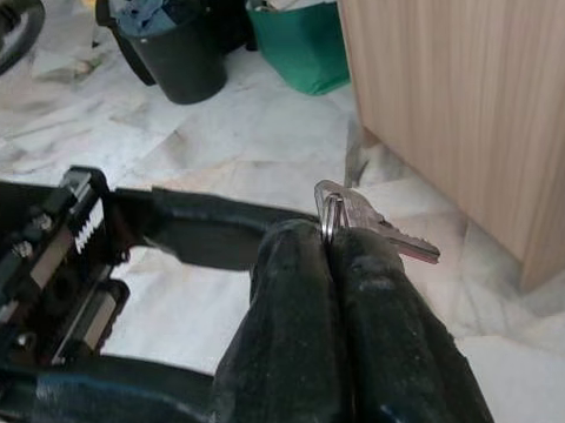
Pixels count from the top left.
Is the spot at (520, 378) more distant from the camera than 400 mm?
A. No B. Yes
B
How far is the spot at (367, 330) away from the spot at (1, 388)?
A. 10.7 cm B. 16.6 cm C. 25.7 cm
A
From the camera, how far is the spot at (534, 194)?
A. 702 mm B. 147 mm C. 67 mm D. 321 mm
A
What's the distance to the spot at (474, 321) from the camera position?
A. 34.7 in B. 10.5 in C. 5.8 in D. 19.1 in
A
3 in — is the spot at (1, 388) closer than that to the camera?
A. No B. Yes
A
